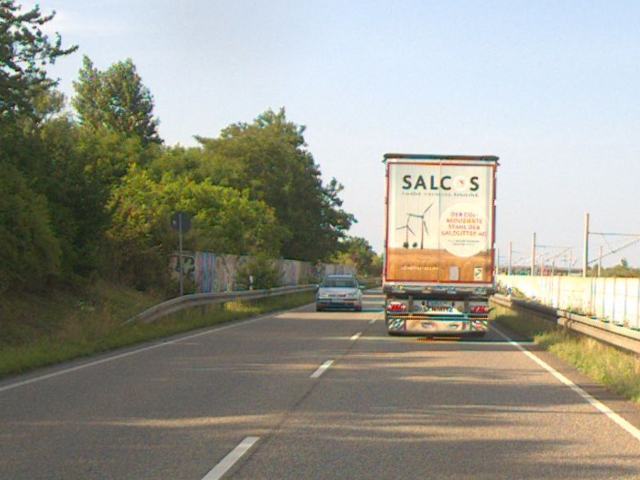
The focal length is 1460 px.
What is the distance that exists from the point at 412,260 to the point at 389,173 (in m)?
1.91

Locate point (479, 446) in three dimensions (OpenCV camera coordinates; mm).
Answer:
(1420, 1755, 12925)

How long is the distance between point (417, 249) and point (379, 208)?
1203 millimetres

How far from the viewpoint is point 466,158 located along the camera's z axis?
32348mm

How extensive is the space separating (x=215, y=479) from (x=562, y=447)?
3617 mm

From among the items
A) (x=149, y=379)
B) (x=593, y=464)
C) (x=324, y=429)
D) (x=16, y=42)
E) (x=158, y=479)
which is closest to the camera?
(x=158, y=479)

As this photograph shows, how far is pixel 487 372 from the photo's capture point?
2272cm

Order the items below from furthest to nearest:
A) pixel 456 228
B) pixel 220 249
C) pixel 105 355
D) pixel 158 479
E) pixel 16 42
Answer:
pixel 220 249 → pixel 16 42 → pixel 456 228 → pixel 105 355 → pixel 158 479

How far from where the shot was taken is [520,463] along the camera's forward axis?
1181 cm

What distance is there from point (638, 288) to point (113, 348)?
180 feet

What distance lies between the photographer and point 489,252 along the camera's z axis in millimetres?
32172

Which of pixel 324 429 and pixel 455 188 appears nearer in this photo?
pixel 324 429

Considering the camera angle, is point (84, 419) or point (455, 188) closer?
point (84, 419)

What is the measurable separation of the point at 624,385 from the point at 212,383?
555 cm

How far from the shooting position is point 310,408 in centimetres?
1642

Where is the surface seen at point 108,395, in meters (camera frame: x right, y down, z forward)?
(-2.55, 1.81, 18.09)

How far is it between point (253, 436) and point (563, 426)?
3249 mm

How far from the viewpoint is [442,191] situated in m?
32.3

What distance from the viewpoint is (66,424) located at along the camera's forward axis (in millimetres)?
14806

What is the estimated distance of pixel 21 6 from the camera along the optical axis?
1608 inches

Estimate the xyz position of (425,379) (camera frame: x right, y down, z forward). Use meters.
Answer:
(1.54, 1.93, 21.25)

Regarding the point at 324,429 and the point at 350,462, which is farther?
the point at 324,429

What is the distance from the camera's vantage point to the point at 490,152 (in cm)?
3232
